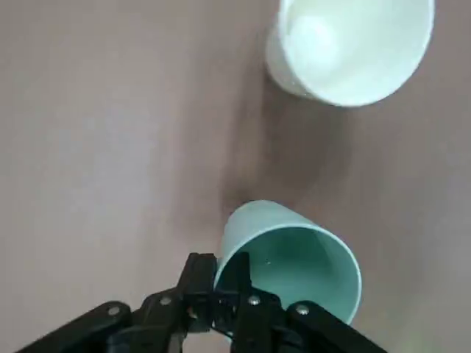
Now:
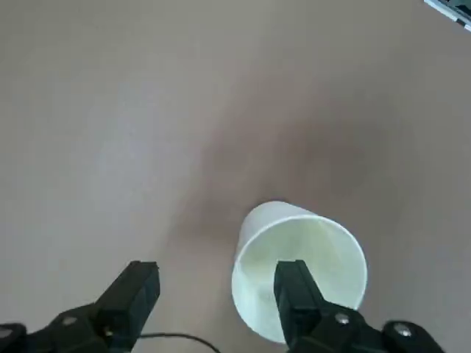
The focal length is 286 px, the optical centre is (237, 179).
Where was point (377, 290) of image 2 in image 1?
[423, 98]
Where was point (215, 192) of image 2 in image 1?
[231, 20]
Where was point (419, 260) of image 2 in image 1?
[461, 54]
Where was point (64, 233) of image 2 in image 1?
[81, 106]
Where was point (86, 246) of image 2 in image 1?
[109, 116]
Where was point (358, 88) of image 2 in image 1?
out of view
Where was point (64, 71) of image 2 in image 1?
out of view
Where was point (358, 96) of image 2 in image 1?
out of view
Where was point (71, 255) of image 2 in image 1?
[96, 130]
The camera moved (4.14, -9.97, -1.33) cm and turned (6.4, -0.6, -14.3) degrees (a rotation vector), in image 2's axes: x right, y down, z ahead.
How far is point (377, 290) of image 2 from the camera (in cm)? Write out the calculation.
In image 1: (423, 98)
Lens distortion: small
Corrected for the turn = (423, 98) rotated by (-6.4, 0.6, 14.3) degrees = (434, 179)
Shift in y = 179 − 290 = -111 px
Pixels from centre = 179 − 179 = 0 px
Depth = (focal length × move down − pixels from centre × move ahead) / shift = (286 × (-9.97) − 0 × (-1.33)) / (-111) = (-2851.42 − 0) / (-111) = -2851.42 / (-111) = 25.7 cm
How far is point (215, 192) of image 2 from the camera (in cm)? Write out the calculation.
In image 1: (231, 20)
Lens distortion: small
Corrected for the turn = (231, 20) rotated by (-6.4, 0.6, 14.3) degrees = (268, 63)
Shift in y = 63 − 192 = -129 px
Pixels from centre = 63 − 179 = -116 px
Depth = (focal length × move down − pixels from centre × move ahead) / shift = (286 × (-9.97) − (-116) × (-1.33)) / (-129) = (-2851.42 − 154.28) / (-129) = -3005.7 / (-129) = 23.3 cm
